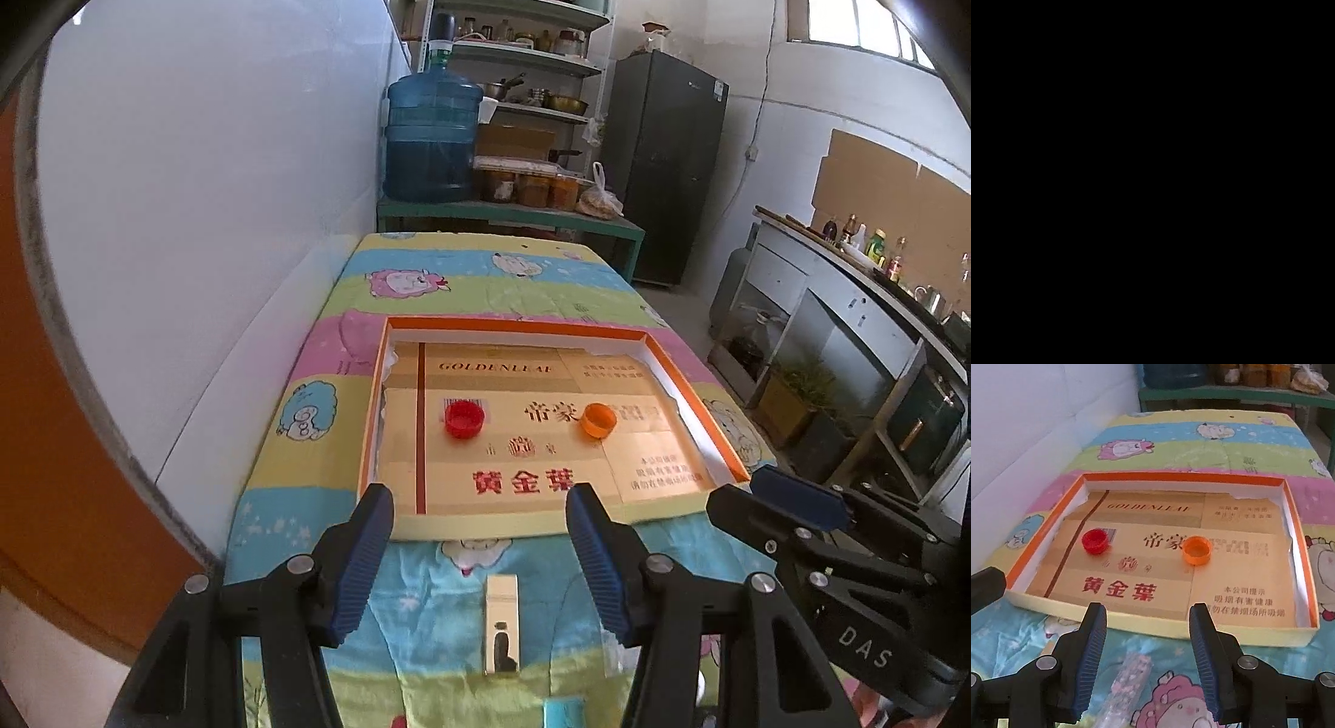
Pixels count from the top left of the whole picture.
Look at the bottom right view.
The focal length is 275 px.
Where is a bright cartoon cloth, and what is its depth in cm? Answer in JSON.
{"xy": [1248, 449], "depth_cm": 48.8}
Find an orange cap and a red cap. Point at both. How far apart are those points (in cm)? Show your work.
Orange cap: pixel (1196, 551), depth ~ 29.2 cm
Red cap: pixel (1096, 540), depth ~ 32.0 cm
Gap in the image plane ~ 11.4 cm
Depth gap = 32.0 - 29.2 = 2.8 cm
Distance = sqrt(gap in the image plane**2 + depth gap**2) = sqrt(11.4**2 + 2.8**2) = 11.7 cm
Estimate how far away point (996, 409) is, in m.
0.332
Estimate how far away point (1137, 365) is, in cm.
91.5
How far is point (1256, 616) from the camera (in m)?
0.229
